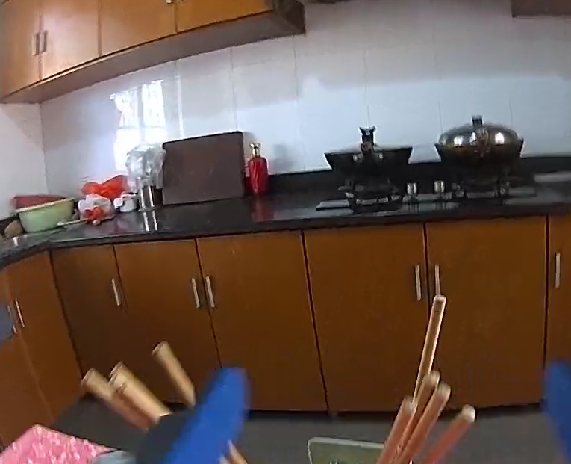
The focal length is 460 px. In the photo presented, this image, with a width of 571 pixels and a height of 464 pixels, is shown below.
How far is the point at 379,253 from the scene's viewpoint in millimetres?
1394

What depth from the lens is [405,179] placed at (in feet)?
5.354

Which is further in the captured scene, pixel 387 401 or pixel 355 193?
pixel 355 193

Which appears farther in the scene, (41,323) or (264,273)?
(41,323)

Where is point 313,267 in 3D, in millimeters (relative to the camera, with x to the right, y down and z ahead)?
(90, 114, 1467)

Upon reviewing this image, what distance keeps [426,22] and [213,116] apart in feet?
3.385

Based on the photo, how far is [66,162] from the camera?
7.945ft

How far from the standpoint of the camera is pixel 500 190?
4.665ft

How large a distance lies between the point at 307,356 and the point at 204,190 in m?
0.927

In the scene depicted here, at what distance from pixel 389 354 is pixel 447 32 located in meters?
1.307

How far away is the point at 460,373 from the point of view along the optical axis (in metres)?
1.403

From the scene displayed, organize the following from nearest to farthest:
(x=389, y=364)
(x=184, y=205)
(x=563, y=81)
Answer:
(x=389, y=364)
(x=563, y=81)
(x=184, y=205)

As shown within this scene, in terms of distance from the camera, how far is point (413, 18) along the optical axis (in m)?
1.738

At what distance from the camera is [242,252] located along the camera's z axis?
1529 mm

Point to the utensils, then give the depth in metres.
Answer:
(419, 432), 0.205 metres

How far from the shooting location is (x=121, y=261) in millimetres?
1693

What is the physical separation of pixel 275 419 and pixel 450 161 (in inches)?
45.44

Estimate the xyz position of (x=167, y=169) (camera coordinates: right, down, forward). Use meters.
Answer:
(-0.568, -0.292, 2.131)
